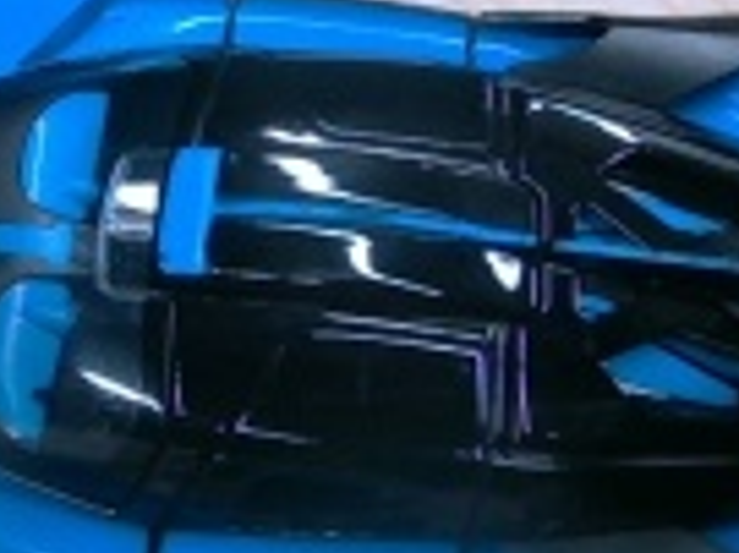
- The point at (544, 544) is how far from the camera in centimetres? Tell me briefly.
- Approximately 9.8 cm.
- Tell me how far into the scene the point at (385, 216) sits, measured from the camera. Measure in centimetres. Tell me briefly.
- Approximately 9.9 cm.
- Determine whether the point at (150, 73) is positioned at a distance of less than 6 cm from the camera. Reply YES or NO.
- NO
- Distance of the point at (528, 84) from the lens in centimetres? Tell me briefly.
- Approximately 10.8 cm.
